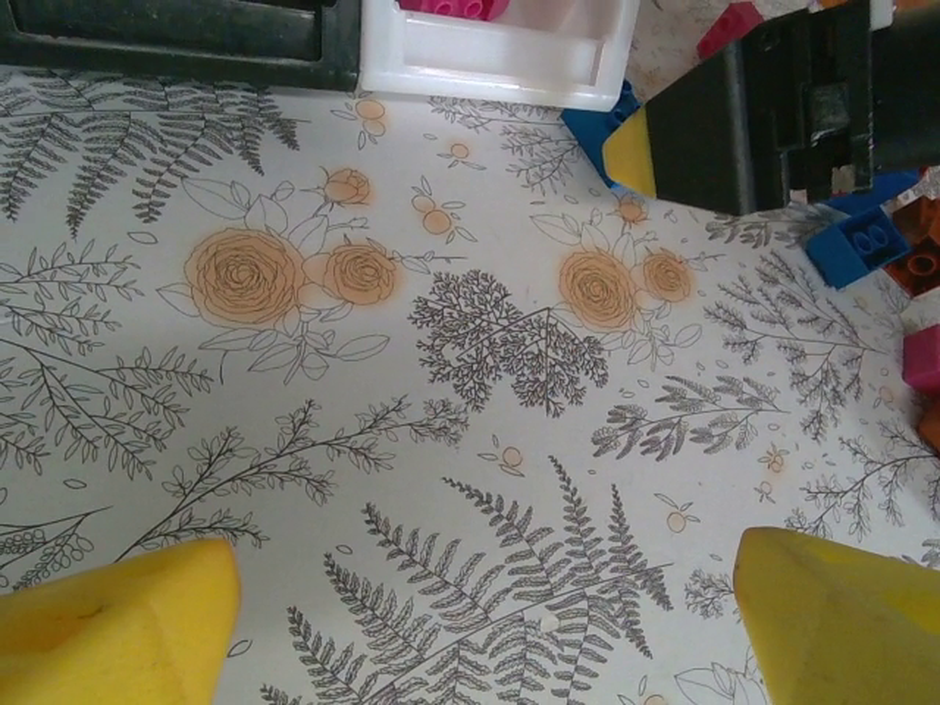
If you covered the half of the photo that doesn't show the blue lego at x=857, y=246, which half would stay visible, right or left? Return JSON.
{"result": "right"}
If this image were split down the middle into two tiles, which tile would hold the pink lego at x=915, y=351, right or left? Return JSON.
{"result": "right"}
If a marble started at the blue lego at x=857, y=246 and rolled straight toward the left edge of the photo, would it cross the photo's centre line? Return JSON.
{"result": "yes"}
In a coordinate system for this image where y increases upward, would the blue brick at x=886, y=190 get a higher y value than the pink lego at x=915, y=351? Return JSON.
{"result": "yes"}
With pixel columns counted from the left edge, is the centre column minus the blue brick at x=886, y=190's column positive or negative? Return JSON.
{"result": "negative"}
